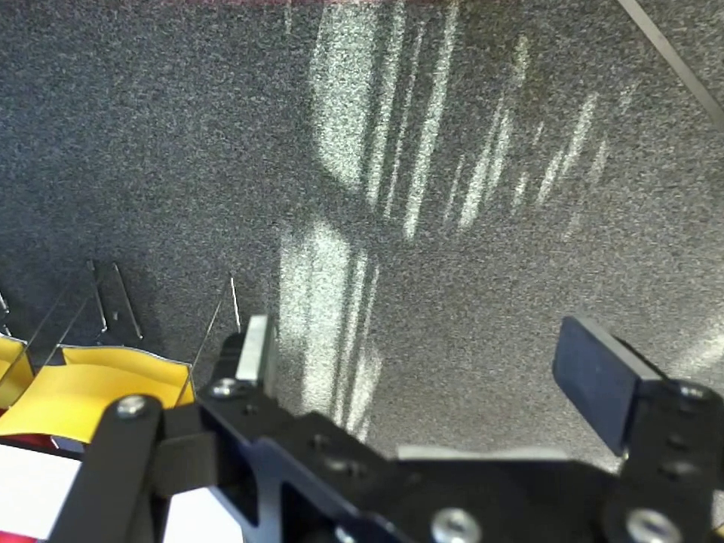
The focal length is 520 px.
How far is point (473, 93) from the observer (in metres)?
1.375

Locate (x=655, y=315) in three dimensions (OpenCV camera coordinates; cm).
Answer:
(96.0, 14.5, 181.1)

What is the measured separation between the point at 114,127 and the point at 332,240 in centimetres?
78.0

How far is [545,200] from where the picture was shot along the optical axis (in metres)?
1.567

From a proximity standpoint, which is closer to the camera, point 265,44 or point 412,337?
point 265,44

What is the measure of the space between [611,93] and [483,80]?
310 mm

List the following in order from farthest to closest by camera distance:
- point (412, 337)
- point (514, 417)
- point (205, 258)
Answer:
point (514, 417), point (412, 337), point (205, 258)

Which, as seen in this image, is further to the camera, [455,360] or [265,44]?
[455,360]

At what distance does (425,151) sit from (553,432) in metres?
1.454

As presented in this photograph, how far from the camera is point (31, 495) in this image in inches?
65.70

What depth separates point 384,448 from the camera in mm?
2550

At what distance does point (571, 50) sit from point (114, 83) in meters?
1.227

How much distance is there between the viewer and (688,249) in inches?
64.08

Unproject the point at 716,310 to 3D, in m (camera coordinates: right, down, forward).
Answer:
(1.120, 0.124, 1.771)

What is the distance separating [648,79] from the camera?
132.0 cm

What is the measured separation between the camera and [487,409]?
225.2 centimetres

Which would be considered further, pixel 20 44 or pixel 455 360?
pixel 455 360

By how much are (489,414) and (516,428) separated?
147 mm

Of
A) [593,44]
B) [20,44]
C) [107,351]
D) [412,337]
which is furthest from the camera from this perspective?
[412,337]

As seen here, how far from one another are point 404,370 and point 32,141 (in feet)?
5.259

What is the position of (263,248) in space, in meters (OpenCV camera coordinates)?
(-0.349, -0.081, 1.796)

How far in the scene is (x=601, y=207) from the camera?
1.561 m

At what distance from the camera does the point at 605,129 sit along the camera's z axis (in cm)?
141.2
